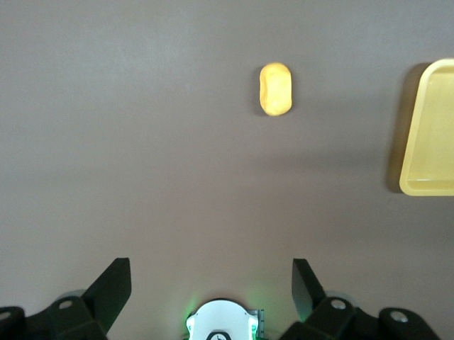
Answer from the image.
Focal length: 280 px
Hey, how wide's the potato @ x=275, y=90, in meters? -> 0.055 meters
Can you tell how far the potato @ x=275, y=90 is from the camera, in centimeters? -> 46.5 centimeters
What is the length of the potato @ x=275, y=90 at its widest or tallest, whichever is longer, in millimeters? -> 89 millimeters
